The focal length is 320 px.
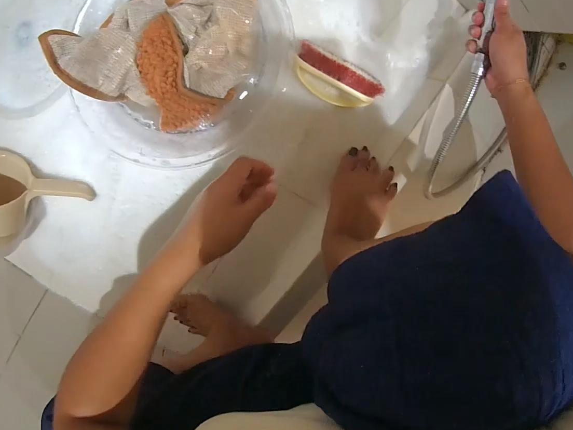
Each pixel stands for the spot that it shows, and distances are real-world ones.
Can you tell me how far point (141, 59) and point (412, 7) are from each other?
428mm

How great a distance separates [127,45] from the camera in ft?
1.07

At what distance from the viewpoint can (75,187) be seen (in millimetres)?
452

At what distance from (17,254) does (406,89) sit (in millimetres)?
842

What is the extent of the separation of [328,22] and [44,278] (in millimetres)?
751

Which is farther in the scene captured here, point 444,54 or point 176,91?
point 444,54

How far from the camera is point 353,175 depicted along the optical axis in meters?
0.47

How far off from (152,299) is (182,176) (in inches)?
11.41

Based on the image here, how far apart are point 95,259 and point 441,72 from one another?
729 mm

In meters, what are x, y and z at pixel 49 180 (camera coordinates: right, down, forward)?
(-0.398, -0.055, 0.427)

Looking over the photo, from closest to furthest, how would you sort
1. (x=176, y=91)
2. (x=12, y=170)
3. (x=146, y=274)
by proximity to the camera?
(x=146, y=274) < (x=176, y=91) < (x=12, y=170)

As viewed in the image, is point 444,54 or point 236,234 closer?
point 236,234

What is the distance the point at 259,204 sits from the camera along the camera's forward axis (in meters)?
0.30

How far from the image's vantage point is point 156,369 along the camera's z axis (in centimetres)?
36.9

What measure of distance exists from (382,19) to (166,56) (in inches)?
13.20

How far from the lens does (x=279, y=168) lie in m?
0.50

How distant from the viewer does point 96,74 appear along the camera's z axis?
0.33 metres

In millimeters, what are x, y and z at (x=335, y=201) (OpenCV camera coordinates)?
(74, -20, 476)

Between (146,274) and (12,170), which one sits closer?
(146,274)

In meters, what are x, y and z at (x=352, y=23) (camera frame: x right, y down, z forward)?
(0.101, -0.296, 0.424)

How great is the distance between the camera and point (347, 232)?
47.3 centimetres

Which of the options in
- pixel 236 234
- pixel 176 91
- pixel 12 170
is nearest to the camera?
pixel 236 234

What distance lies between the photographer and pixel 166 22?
0.33 m
